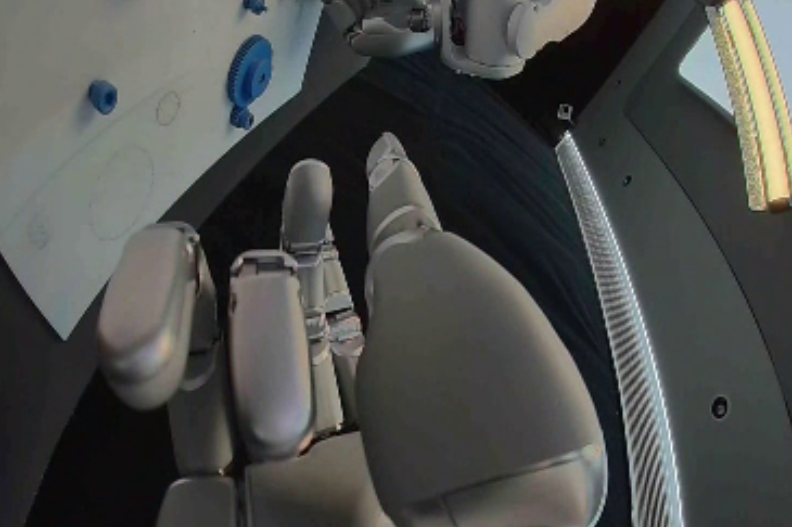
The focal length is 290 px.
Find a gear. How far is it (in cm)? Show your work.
Location: (252, 68)
Edge pixels: (230, 120), (264, 40)
Size in the image = sqrt((264 - 230)**2 + (120 - 40)**2) = 87 px
Actual size ~ 7.5 cm
Depth = focal length * actual size / size in the image = 290 * 7.5 / 87 = 25.0 cm
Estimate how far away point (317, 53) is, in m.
0.42
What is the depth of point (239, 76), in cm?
23.1
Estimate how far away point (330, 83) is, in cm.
56.9
